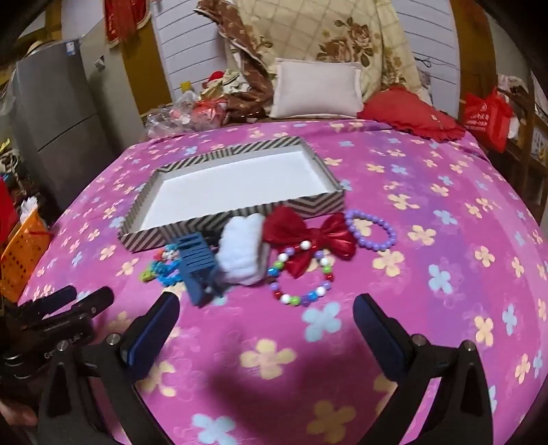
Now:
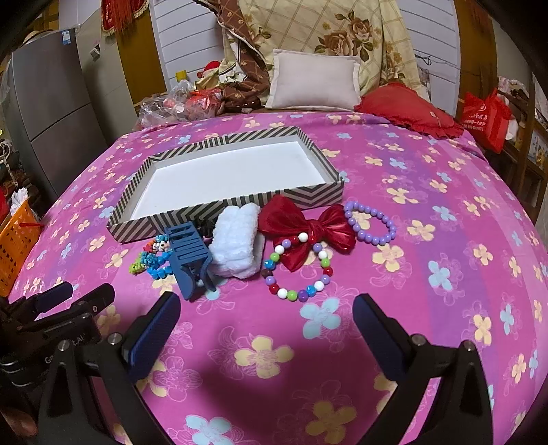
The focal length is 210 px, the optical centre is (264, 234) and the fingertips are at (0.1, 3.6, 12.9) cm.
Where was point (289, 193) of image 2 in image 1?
[293, 203]
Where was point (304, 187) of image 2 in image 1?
[307, 197]
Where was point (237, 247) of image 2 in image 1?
[242, 256]
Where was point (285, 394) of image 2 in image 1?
[287, 395]
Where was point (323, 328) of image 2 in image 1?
[325, 332]
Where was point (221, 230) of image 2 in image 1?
[227, 239]
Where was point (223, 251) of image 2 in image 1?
[229, 259]
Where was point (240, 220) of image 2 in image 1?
[245, 230]
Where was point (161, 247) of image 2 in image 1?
[171, 256]
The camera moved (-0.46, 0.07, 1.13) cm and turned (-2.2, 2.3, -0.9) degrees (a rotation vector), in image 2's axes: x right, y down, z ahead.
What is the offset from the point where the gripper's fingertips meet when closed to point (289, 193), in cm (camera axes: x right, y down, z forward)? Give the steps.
Same point in image 1: (293, 203)
Lens distortion: small
With the camera's turn undone = (293, 203) rotated by (2.2, -2.3, 0.9) degrees = (285, 195)
Disparity in x = 285 - 289 = -4 px, too small to triangulate
Estimated depth ~ 24.0 cm
Right of the camera = (x - centre x) * depth / focal length = (289 - 264) * 24.0 / 210 = 2.9 cm
Down from the camera = (y - centre y) * depth / focal length = (193 - 234) * 24.0 / 210 = -4.7 cm
From the fingertips = (right, down, depth) - fingertips = (2.9, -4.7, 24.0) - (0.1, 3.6, 12.9) = (2.8, -8.3, 11.1) cm
Between the fingers? no
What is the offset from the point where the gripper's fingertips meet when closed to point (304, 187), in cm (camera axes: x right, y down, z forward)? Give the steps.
Same point in image 1: (307, 197)
Lens distortion: small
With the camera's turn undone = (307, 197) rotated by (2.2, -2.3, 0.9) degrees = (299, 190)
Disparity in x = 299 - 304 = -5 px, too small to triangulate
Estimated depth ~ 23.6 cm
Right of the camera ~ 4.7 cm
Down from the camera ~ -5.4 cm
From the fingertips = (right, down, depth) - fingertips = (4.7, -5.4, 23.6) - (0.1, 3.6, 12.9) = (4.6, -9.0, 10.7) cm
Between the fingers? no
